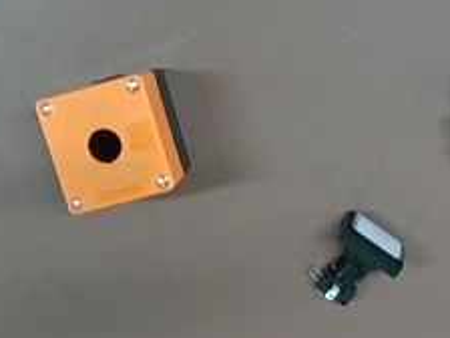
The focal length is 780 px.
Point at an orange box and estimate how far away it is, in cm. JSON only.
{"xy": [113, 137], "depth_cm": 50.7}
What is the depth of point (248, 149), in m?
0.56
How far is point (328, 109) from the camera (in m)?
0.55
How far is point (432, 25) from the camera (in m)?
0.54
